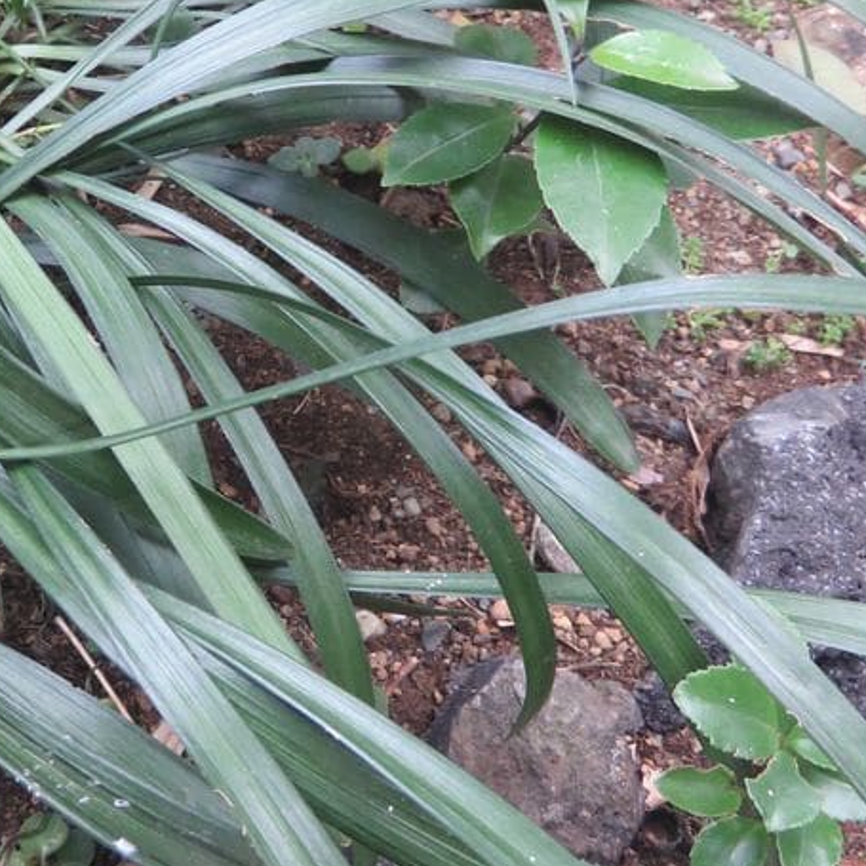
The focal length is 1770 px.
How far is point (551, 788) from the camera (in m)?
0.449
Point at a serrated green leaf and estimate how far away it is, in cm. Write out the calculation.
Location: (598, 191)
Edge pixels: (547, 117), (636, 250)
Apparent size = √((636 − 547)² + (250 − 117)²) = 160 px
Actual size ≈ 4.0 cm
Depth = focal length × actual size / apparent size = 1770 × 4.0 / 160 = 44.2 cm
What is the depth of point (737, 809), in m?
0.389
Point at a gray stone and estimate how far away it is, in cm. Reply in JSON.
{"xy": [851, 522], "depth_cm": 49.4}
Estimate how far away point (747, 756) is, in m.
0.374
